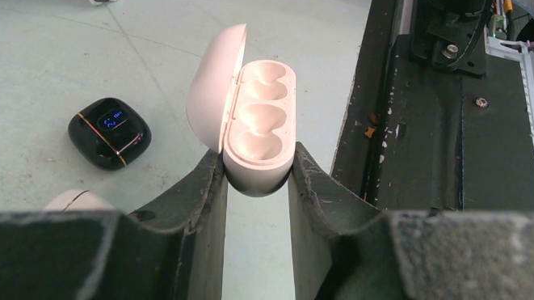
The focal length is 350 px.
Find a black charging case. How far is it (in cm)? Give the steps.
Position in the image: (109, 132)
Opposite edges: (82, 154), (136, 113)
Span in the image = √((136 - 82)² + (154 - 113)²) = 68 px
Real span ≈ 4.3 cm
Depth = focal length · real span / span in the image = 350 · 4.3 / 68 = 22.1 cm
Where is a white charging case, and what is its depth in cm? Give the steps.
Position in the image: (242, 98)
Opposite edges: (241, 24), (241, 192)
Span in the image = 192 - 24 = 168 px
Real span ≈ 6.3 cm
Depth = focal length · real span / span in the image = 350 · 6.3 / 168 = 13.1 cm
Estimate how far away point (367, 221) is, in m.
0.07
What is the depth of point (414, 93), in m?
0.30
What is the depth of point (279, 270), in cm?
21.3
